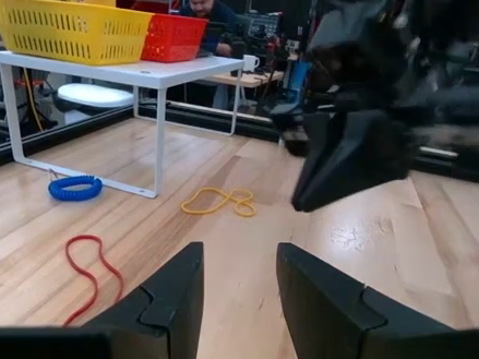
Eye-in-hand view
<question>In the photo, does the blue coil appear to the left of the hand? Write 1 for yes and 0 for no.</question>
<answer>1</answer>
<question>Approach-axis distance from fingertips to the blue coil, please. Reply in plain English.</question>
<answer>Roughly 267 mm ahead of the tips.</answer>
